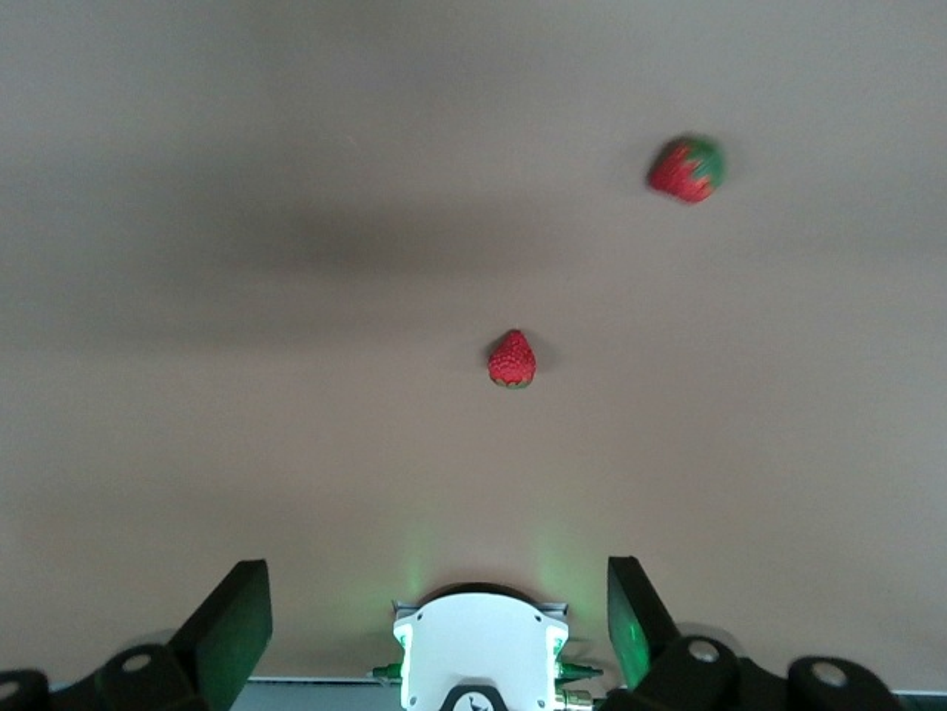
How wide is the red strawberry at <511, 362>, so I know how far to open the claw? 3.0 centimeters
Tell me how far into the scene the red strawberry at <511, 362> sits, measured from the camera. 37.9 centimeters
